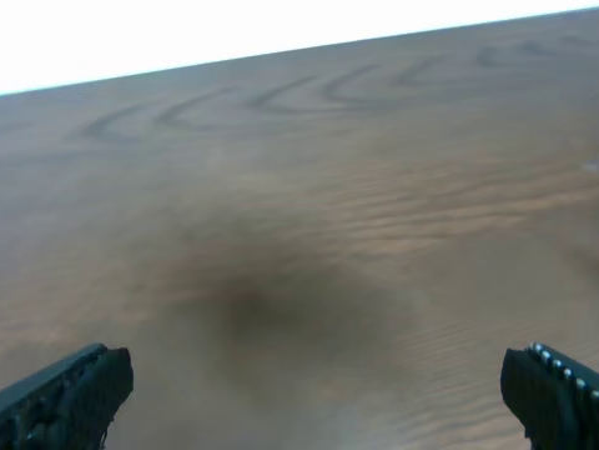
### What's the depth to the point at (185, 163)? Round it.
about 46 cm

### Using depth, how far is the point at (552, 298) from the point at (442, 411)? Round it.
about 16 cm

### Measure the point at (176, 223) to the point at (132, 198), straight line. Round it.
about 6 cm

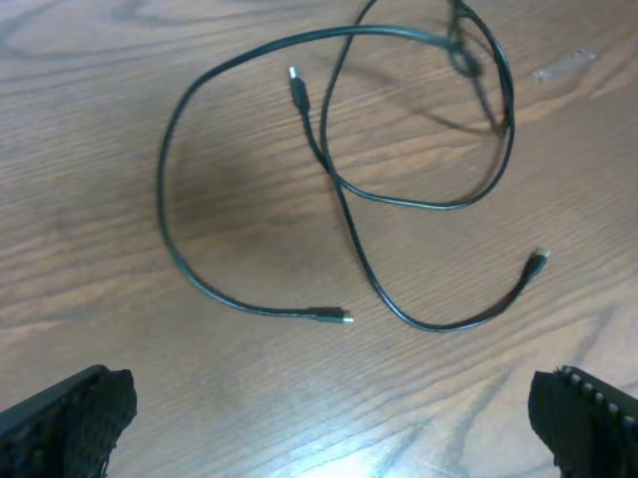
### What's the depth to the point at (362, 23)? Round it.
about 43 cm

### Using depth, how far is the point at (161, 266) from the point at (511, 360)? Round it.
about 28 cm

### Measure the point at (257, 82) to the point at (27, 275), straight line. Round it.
about 24 cm

